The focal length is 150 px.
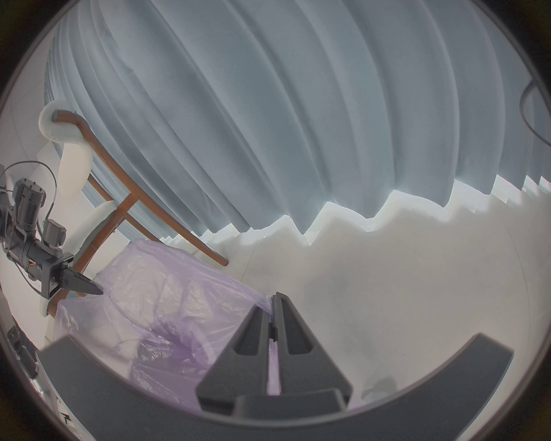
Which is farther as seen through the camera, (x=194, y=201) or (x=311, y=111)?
(x=194, y=201)

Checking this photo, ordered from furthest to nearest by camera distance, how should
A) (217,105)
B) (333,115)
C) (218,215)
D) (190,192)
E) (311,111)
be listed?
(218,215)
(190,192)
(217,105)
(311,111)
(333,115)

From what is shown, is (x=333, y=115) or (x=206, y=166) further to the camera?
(x=206, y=166)

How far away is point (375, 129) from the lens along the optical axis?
232 millimetres

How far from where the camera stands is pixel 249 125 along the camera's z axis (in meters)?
0.253

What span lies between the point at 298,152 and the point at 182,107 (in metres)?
0.319

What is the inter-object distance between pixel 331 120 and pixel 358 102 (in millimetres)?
67

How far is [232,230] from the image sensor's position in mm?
686

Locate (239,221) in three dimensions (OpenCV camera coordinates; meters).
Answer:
(-0.129, -0.001, 0.527)

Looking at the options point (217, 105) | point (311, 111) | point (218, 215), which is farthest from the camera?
point (218, 215)

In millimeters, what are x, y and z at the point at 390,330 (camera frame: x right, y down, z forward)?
(213, 202, 189)

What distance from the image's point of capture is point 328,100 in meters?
0.215

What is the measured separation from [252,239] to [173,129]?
45.0cm

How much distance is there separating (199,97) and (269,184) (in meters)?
0.318

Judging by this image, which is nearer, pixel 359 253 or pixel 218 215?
pixel 359 253

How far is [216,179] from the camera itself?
415 millimetres

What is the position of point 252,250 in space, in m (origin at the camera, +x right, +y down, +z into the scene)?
(-0.082, 0.105, 0.529)

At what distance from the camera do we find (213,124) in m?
0.328

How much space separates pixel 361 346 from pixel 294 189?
1.210 ft

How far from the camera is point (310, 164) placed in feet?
1.254

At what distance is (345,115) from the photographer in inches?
8.44

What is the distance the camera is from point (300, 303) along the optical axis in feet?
1.058

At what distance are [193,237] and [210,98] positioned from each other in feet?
1.344
